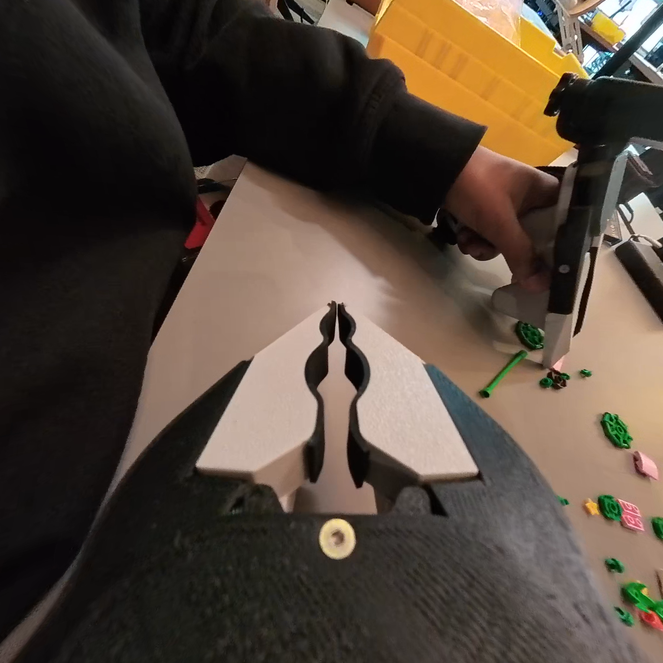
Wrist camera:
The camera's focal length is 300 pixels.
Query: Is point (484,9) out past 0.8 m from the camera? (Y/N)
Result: N.
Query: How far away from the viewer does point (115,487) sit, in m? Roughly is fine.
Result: Looks like 0.12 m.
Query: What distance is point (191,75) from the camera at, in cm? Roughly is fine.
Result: Roughly 21 cm.
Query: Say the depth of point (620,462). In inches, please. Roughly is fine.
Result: I'd say 9 in.
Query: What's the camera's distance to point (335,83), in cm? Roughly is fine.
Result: It's about 20 cm away.
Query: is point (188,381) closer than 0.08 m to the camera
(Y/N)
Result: N.
